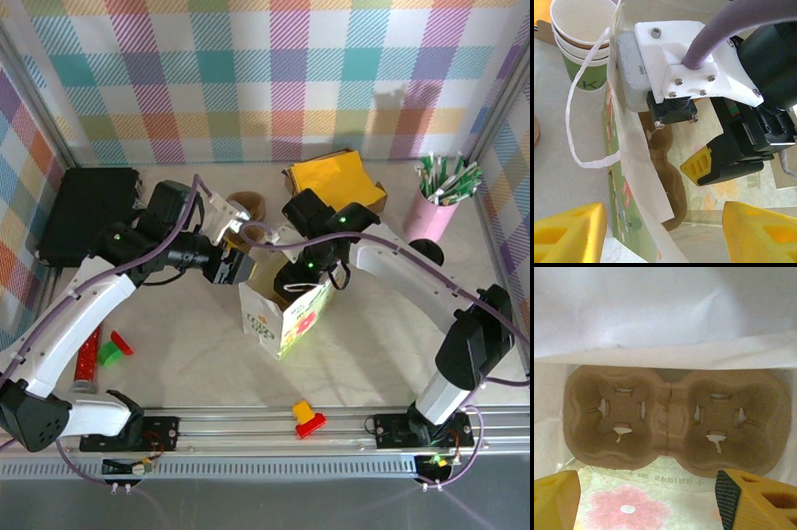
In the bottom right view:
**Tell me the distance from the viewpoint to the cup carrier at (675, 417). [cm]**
21.3 centimeters from the camera.

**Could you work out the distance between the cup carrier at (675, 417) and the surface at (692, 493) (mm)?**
Roughly 72 millimeters.

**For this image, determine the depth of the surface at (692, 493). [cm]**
20.9 centimeters from the camera.

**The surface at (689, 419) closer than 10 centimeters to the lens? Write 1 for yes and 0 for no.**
0

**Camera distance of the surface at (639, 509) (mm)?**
Roughly 174 millimeters.

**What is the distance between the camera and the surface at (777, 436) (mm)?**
Somewhere near 213 millimeters.

